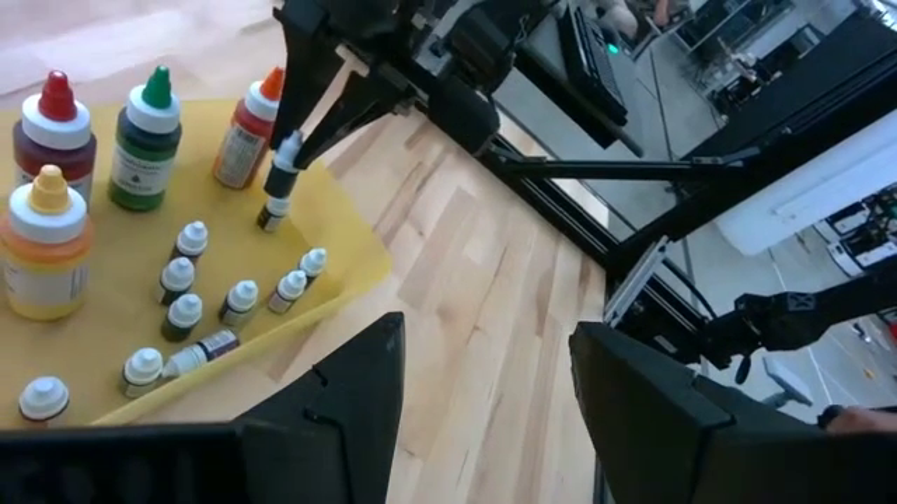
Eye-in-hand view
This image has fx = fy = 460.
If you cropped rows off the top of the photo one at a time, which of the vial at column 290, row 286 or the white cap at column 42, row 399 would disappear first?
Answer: the vial
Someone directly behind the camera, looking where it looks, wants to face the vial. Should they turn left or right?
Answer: left
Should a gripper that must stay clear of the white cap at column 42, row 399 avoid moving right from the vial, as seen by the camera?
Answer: no
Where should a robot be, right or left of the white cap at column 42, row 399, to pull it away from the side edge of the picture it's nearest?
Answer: right
